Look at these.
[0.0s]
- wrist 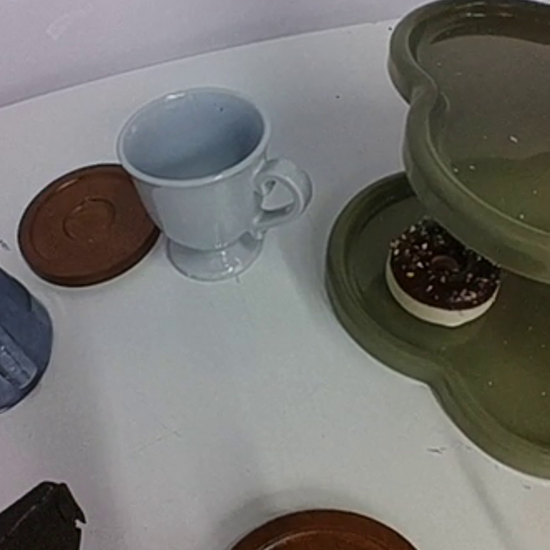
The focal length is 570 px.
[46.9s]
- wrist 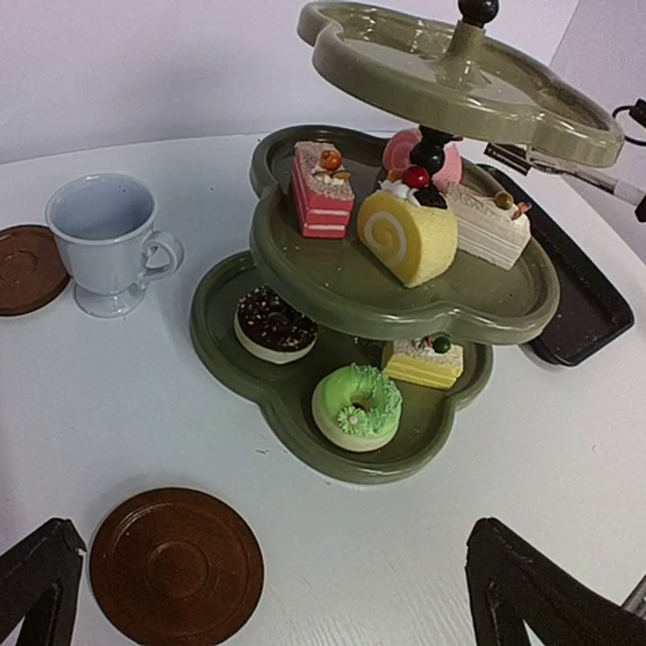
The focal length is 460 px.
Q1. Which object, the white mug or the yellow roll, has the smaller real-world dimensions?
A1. The yellow roll

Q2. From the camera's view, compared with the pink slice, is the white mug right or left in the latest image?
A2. Left

